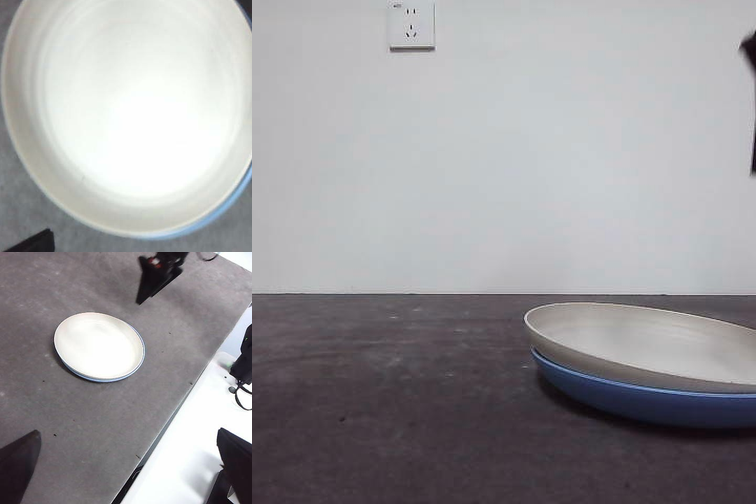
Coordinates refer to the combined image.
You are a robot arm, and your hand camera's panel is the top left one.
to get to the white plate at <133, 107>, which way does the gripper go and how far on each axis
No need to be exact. Left 3 cm, up 2 cm and forward 15 cm.
